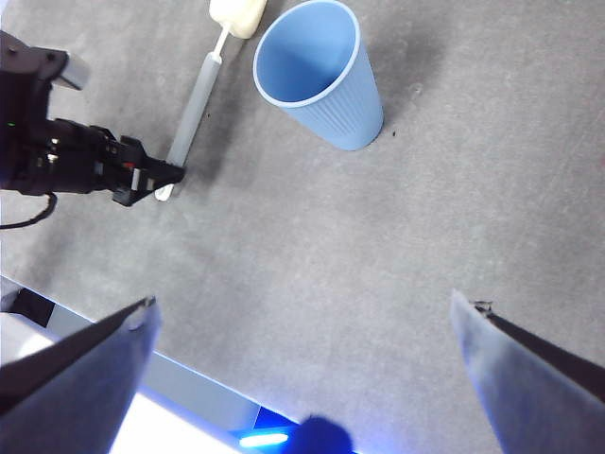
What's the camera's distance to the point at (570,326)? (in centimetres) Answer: 28.5
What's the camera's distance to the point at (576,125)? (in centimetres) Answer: 31.3
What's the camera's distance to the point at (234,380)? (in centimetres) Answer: 37.9
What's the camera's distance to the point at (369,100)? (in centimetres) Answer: 32.8
